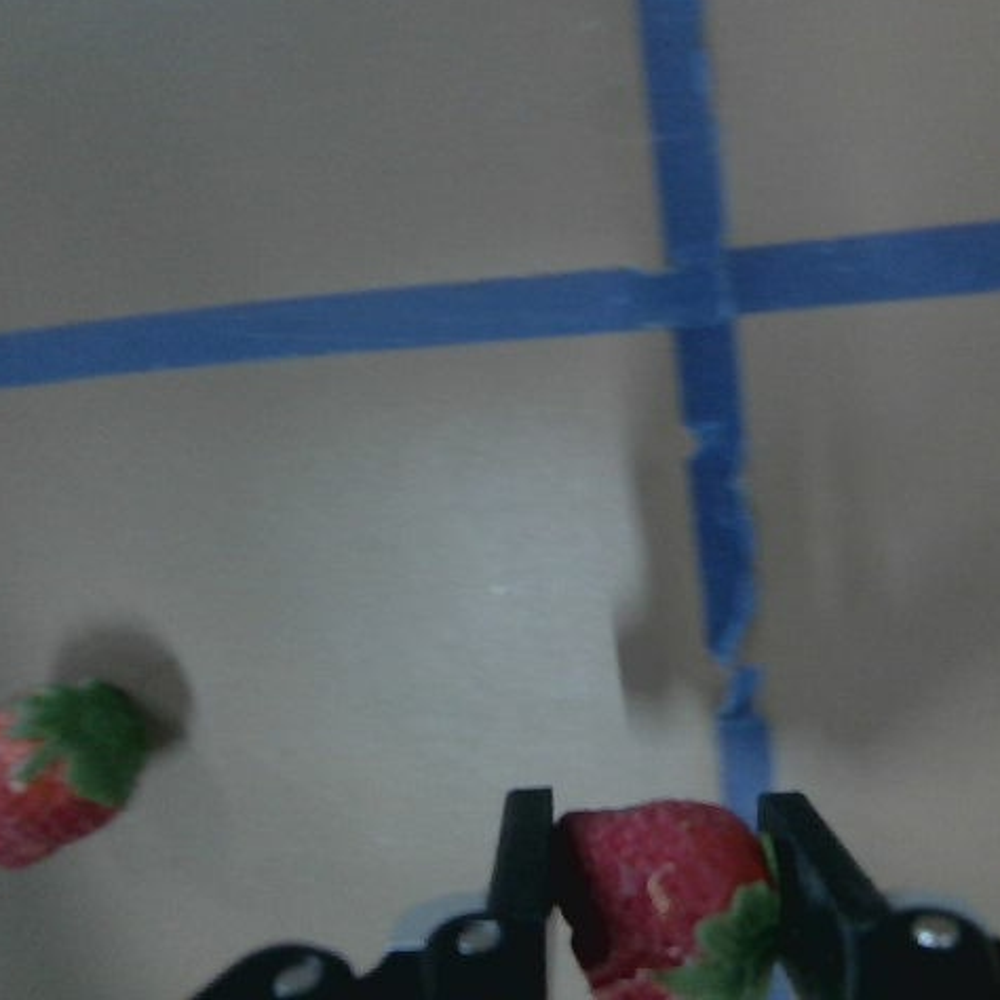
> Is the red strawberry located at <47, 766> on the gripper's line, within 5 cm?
No.
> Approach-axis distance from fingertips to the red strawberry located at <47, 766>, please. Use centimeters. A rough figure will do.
2 cm.
